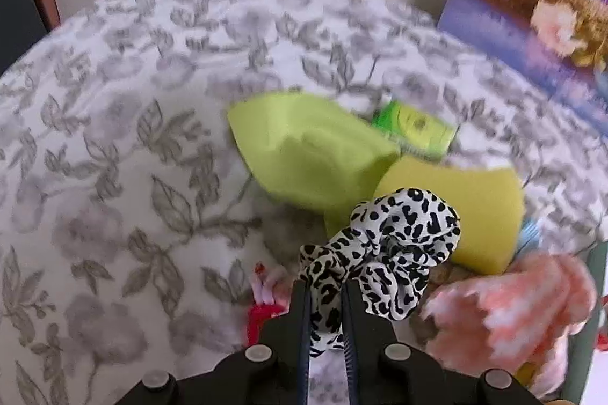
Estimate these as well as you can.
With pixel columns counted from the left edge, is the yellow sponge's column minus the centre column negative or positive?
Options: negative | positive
positive
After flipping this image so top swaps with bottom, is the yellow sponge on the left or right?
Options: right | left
right
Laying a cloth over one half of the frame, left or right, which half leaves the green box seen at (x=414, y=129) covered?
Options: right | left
right
